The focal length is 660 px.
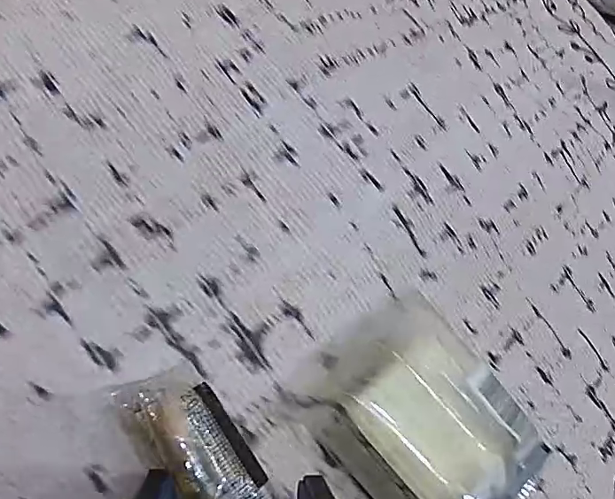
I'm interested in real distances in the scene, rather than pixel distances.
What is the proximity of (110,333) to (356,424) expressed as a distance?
74 millimetres

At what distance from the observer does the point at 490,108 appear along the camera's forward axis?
30.8cm

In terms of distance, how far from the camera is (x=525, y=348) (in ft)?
0.83

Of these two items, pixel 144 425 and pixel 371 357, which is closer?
pixel 144 425

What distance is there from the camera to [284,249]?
213 millimetres

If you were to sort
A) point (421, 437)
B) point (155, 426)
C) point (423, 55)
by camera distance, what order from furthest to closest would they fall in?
1. point (423, 55)
2. point (421, 437)
3. point (155, 426)

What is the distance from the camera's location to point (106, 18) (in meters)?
0.22

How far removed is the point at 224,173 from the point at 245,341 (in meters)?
0.06

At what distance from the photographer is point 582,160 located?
1.097 ft

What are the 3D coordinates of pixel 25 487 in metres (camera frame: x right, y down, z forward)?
(-0.069, 0.058, 0.144)

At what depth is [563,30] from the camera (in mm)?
387

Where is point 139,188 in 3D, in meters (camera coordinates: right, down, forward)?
(-0.051, -0.019, 0.197)

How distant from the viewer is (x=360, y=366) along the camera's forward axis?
0.21 metres

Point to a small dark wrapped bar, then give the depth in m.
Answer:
(223, 482), 0.140 m

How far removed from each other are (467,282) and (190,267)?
11.2cm

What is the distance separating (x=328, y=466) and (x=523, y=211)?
0.518ft

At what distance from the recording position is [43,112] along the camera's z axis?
0.626ft

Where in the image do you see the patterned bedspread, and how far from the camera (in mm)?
(68, 97), 198 mm

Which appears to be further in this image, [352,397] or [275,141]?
[275,141]
